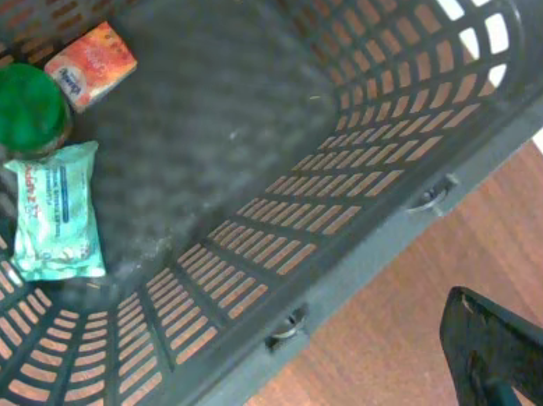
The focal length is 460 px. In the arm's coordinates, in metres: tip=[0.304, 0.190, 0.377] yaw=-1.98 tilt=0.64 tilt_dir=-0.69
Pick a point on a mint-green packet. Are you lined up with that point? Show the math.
Mint-green packet: pixel (57, 254)
Going straight down, the gripper lands at: (144, 246)
Error right in the image ≈ -0.076 m
Error up in the image ≈ -0.006 m
Image right, in the arm's axes = (cos(yaw), sin(yaw)) = (cos(-1.98), sin(-1.98)) = (-0.398, -0.917)
Image up, in the arm's axes = (-sin(yaw), cos(yaw)) = (0.917, -0.398)
Move = error right · image right + error up · image up = -0.076 · (-0.398, -0.917) + (-0.006) · (0.917, -0.398) = (0.025, 0.072) m
Target = tip + move = (0.304, 0.190) + (0.025, 0.072) = (0.329, 0.262) m
Length of the move = √(0.025² + 0.072²) = 0.076 m
Lined up (within 0.02 m)? 0.076 ≥ 0.02, so no
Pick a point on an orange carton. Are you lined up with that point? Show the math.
Orange carton: pixel (95, 63)
Going straight down, the gripper lands at: (144, 246)
Error right in the image ≈ -0.053 m
Error up in the image ≈ 0.172 m
Image right, in the arm's axes = (cos(yaw), sin(yaw)) = (cos(-1.98), sin(-1.98)) = (-0.398, -0.917)
Image up, in the arm's axes = (-sin(yaw), cos(yaw)) = (0.917, -0.398)
Move = error right · image right + error up · image up = -0.053 · (-0.398, -0.917) + 0.172 · (0.917, -0.398) = (0.179, -0.020) m
Target = tip + move = (0.304, 0.190) + (0.179, -0.020) = (0.483, 0.170) m
Length of the move = √(0.179² + (-0.020)²) = 0.180 m
Lined up (within 0.02 m)? 0.180 ≥ 0.02, so no
